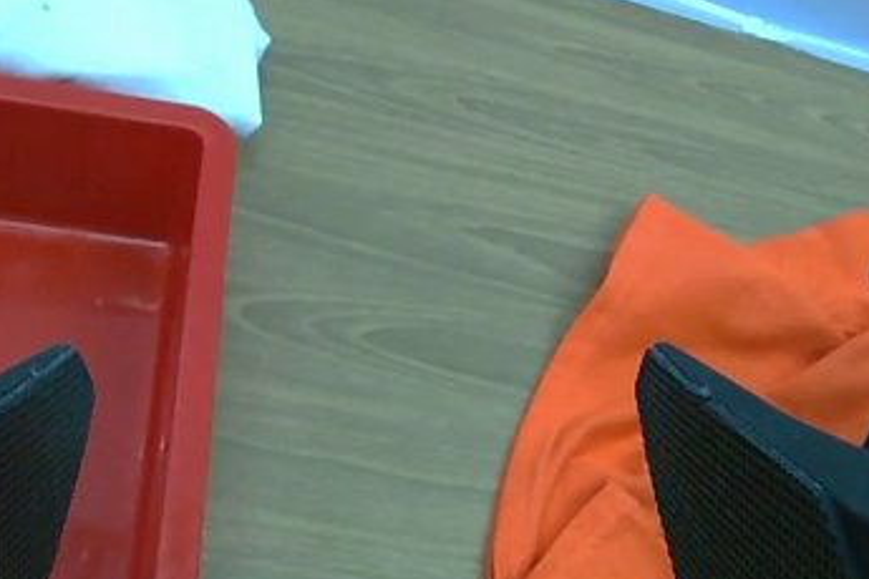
<question>Is the orange cloth at [787, 315] closer to the image's right edge than to its left edge?
a. yes
b. no</question>
<answer>a</answer>
<question>Turning the photo upside down by spinning it 180 degrees, on which side would the orange cloth at [787, 315] appear, right or left?
a. left
b. right</question>
<answer>a</answer>
